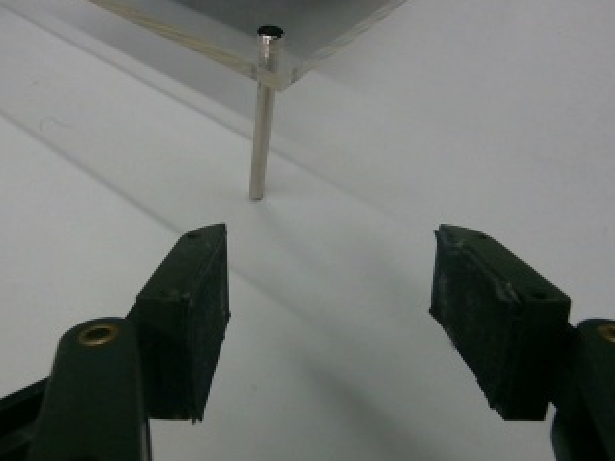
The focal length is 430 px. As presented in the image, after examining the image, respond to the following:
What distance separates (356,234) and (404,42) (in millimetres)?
124

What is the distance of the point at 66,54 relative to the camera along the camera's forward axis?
9.00 inches

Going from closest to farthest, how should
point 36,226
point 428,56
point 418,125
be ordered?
point 36,226, point 418,125, point 428,56

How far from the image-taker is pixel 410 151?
0.19 metres

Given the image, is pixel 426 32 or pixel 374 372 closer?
pixel 374 372

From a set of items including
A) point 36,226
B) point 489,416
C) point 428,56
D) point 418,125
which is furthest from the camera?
point 428,56

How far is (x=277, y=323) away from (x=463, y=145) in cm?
11.7

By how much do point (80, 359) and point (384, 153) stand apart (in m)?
0.16

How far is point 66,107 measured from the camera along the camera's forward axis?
0.681 ft

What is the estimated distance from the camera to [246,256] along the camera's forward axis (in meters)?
0.17

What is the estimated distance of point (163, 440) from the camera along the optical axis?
0.13m

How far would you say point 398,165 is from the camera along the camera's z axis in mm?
190

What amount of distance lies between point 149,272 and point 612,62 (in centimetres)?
25.0

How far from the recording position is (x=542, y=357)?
0.234 feet

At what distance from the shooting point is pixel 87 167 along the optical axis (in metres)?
0.19

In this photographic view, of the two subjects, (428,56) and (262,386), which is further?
(428,56)

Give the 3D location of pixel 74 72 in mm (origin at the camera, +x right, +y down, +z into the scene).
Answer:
(-123, -83, 221)

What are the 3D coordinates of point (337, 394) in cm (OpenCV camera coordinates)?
(1.0, 5.4, 14.2)

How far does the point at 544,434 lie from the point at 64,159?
21.5cm

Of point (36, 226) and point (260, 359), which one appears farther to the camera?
point (36, 226)

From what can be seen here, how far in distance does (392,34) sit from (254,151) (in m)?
0.12

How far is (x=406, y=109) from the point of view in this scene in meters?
0.21

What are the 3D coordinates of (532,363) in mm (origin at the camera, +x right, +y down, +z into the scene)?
(37, 22, 72)
